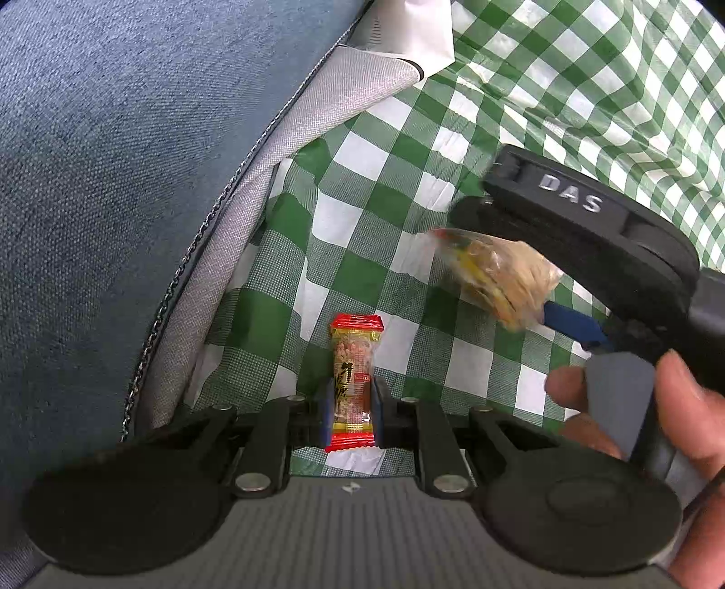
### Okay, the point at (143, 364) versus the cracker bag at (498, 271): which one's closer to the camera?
the point at (143, 364)

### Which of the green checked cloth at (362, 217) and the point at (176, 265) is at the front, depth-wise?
the point at (176, 265)

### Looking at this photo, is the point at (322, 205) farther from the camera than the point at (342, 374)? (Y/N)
Y

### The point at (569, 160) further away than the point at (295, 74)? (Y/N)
Y

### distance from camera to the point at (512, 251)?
about 18.2 cm

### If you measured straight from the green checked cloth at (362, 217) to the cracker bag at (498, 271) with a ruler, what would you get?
about 8.9 cm

